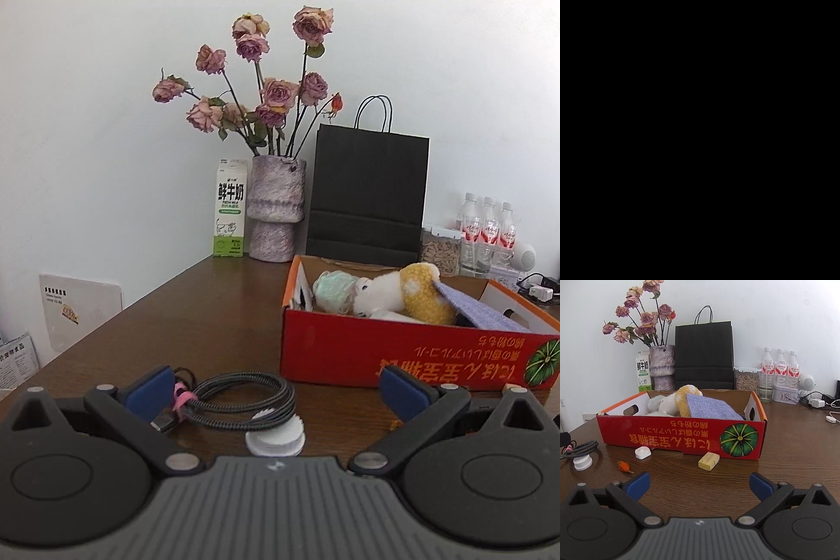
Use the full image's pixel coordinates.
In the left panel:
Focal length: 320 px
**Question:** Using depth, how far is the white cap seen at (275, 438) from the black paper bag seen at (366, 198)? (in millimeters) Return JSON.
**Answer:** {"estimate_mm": 584}

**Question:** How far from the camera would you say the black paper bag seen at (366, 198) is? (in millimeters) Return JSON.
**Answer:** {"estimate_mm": 668}

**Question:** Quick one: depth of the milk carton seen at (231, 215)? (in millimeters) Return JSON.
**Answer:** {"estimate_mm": 735}

